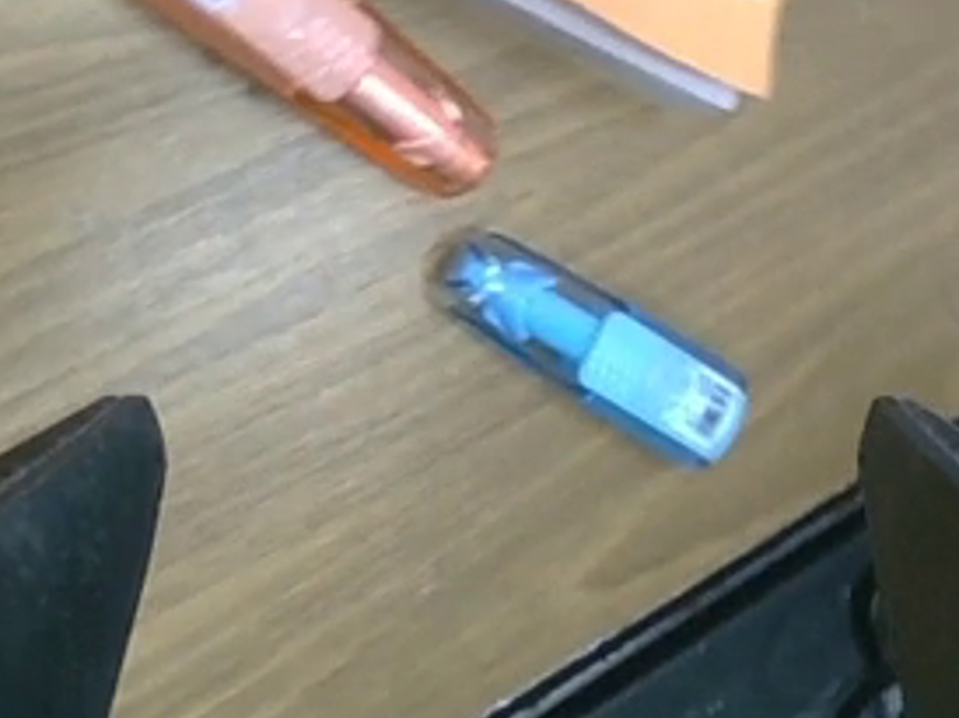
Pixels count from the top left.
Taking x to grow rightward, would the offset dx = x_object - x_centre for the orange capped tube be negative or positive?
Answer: negative
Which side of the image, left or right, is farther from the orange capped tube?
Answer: right
